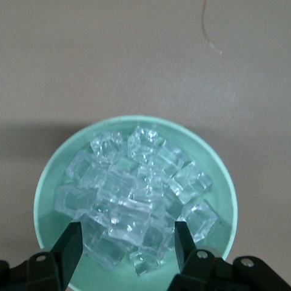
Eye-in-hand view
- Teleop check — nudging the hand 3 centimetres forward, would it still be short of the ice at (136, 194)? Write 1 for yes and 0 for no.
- 0
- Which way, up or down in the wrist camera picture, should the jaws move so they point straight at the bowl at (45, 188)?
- Up.
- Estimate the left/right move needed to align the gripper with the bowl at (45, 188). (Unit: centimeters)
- 6 centimetres left, more or less.
